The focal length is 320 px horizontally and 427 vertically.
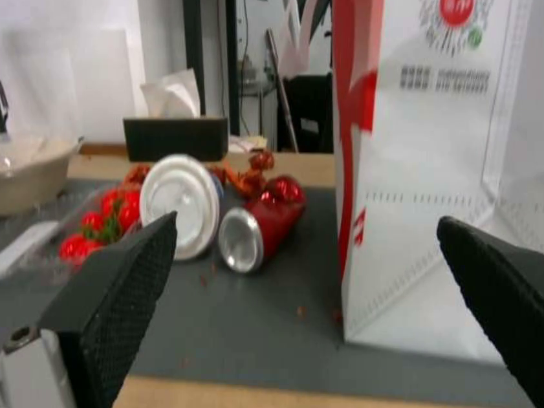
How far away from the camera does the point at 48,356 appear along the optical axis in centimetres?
6.5

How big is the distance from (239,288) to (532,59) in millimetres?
272

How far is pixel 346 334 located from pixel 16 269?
35.6 centimetres

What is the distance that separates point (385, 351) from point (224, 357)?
5.05 inches

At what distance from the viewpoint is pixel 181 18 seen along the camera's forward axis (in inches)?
39.03

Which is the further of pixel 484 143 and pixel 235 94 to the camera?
pixel 235 94

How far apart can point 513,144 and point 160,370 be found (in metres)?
0.271

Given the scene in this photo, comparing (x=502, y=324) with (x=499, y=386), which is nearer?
(x=502, y=324)

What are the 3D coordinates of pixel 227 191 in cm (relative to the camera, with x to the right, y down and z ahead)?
(-7.9, -1.7, 56.5)

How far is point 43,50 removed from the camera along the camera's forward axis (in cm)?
83.3

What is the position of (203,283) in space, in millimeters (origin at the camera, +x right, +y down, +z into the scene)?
(-73, 64, 337)

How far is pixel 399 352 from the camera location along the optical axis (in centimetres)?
24.7

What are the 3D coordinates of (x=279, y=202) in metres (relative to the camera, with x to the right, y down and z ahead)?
(0.010, -0.001, 0.401)

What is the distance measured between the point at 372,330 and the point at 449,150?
11.3cm

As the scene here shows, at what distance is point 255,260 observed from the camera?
336mm

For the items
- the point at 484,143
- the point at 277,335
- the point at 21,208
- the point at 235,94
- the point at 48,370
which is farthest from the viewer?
the point at 235,94

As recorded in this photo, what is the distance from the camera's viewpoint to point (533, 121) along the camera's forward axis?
0.185 meters

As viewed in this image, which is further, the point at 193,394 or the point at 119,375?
the point at 193,394

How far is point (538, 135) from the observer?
18.5 centimetres

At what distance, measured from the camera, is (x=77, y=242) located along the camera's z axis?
0.354 metres

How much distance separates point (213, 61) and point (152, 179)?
85.8 cm

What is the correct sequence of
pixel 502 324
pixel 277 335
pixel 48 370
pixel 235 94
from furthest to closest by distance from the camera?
1. pixel 235 94
2. pixel 277 335
3. pixel 502 324
4. pixel 48 370

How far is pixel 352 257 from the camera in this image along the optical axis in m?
0.231
